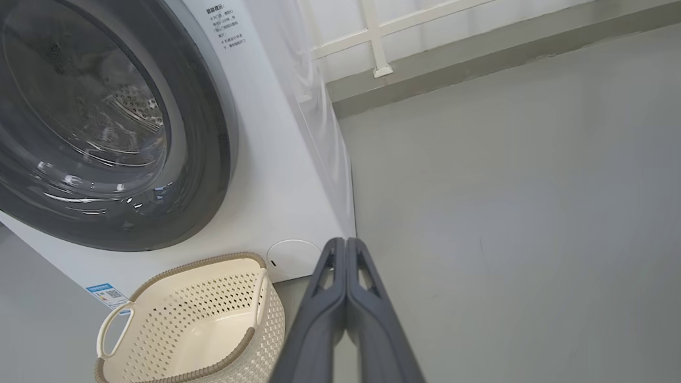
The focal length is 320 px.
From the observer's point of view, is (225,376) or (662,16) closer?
(225,376)

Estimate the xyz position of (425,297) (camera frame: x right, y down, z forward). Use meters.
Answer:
(0.138, 0.173, 0.521)

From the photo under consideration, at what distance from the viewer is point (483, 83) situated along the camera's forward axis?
107.4cm

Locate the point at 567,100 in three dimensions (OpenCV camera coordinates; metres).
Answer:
(0.593, -0.238, 0.838)

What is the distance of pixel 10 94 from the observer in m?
0.443

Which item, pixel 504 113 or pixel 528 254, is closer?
pixel 528 254

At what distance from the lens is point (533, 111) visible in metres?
0.848

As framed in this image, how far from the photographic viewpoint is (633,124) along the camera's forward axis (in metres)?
0.681

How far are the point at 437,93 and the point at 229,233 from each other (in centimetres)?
88.6

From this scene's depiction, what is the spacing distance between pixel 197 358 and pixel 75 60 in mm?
512

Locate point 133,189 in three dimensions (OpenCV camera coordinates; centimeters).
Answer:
(-31.4, -0.2, 48.2)

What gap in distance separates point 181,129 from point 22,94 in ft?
0.939

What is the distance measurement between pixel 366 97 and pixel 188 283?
81.7cm

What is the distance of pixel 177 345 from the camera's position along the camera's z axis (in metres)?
0.603

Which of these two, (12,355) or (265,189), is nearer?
(265,189)

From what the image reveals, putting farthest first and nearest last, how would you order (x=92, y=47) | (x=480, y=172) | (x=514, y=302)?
1. (x=480, y=172)
2. (x=514, y=302)
3. (x=92, y=47)

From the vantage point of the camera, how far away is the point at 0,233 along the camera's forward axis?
4.966ft

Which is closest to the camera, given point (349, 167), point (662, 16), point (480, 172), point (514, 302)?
point (514, 302)

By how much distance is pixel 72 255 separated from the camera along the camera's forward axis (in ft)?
1.895

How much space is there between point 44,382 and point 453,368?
834 millimetres

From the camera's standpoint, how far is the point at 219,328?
24.31 inches

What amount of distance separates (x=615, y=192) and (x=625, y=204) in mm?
33

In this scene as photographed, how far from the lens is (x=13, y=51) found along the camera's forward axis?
15.48 inches
